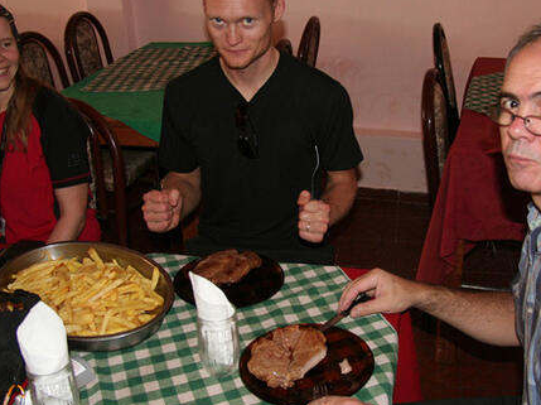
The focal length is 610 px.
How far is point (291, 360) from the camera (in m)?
1.409
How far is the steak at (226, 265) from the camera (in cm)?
174.5
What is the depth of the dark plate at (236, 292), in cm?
169.4
